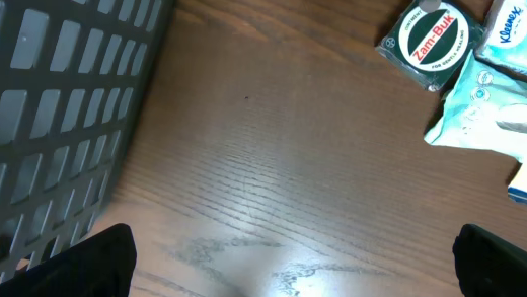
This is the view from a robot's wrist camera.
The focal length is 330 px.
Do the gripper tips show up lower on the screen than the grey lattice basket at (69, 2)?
Yes
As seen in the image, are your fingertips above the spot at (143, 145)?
No
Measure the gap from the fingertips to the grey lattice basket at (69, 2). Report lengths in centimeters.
About 15.2 centimeters
